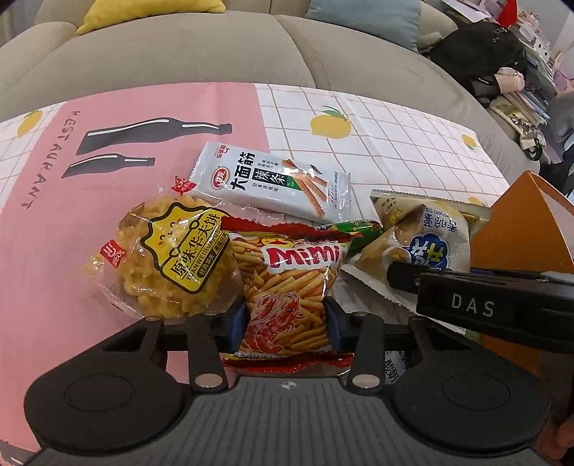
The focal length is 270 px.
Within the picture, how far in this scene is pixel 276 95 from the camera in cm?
32.3

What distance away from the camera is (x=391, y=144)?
1.045 ft

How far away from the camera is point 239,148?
0.23m

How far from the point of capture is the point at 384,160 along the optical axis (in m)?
0.29

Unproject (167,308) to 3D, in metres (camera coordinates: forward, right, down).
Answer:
(0.137, -0.068, 0.040)

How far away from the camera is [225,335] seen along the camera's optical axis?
9.0 cm

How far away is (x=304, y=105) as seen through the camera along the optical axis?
0.32m

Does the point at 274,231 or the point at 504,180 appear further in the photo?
the point at 504,180

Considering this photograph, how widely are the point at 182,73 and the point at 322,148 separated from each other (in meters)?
0.26

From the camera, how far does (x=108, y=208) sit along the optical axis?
18.2 centimetres

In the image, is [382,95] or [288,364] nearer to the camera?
[288,364]

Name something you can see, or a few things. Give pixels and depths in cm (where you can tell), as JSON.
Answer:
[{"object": "black bag", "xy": [484, 53]}, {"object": "yellow waffle pack", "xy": [172, 261], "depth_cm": 14.1}, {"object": "white spicy-strip pack", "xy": [272, 182], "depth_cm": 21.6}]

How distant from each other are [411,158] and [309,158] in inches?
5.94

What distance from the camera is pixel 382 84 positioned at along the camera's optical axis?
44.7cm

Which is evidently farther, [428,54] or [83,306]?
[428,54]

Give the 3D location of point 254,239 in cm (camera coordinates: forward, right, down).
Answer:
(13.8, -1.7, 0.1)

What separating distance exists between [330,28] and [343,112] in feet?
1.81

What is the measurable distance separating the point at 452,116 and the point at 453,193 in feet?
1.10
